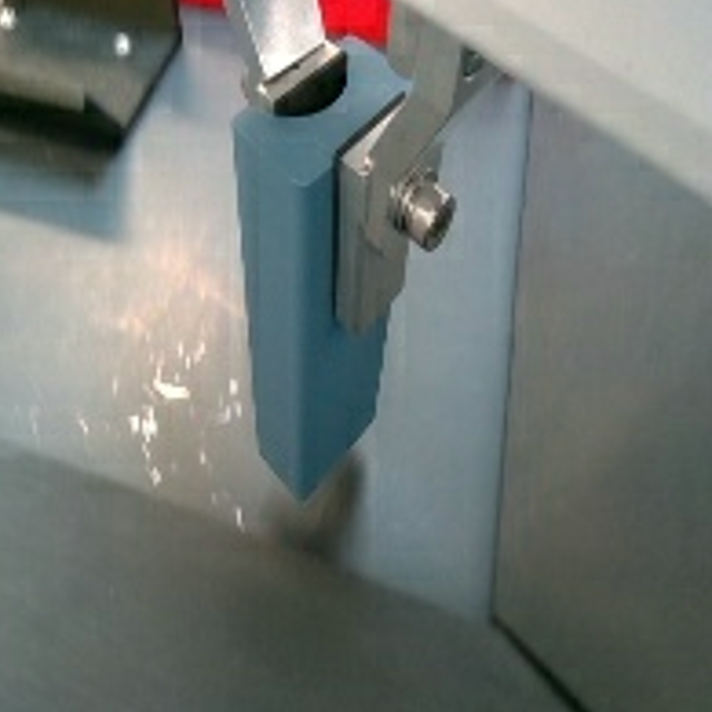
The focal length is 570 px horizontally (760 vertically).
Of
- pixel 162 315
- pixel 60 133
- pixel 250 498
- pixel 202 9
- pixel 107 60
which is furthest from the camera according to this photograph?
pixel 202 9

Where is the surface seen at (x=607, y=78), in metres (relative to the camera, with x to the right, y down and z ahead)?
(0.029, -0.024, 0.068)

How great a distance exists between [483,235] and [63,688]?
0.23 metres

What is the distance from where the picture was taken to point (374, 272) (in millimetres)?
139

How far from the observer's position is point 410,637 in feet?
0.54

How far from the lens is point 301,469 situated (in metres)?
0.18

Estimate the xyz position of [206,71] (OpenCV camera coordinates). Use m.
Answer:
(-0.088, -0.125, 0.330)

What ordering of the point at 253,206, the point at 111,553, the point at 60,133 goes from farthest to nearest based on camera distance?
the point at 60,133
the point at 111,553
the point at 253,206

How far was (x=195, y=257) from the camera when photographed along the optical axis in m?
0.26

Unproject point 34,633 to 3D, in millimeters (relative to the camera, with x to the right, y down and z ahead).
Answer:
(-71, 46, 119)

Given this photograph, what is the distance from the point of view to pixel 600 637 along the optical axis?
0.16 metres

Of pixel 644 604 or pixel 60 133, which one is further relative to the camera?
pixel 60 133

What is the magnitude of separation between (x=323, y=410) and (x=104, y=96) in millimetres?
216

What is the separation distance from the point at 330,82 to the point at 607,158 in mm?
163

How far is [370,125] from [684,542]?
11.4 cm

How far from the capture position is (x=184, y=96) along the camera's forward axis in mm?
317

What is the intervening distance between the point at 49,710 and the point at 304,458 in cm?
9.1

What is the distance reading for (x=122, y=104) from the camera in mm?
299

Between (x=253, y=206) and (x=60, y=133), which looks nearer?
(x=253, y=206)

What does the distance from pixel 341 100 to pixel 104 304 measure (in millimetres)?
156

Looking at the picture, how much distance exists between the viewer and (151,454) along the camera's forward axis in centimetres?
21.0

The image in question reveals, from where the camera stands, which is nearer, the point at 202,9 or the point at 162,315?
the point at 162,315

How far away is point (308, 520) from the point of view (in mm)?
204
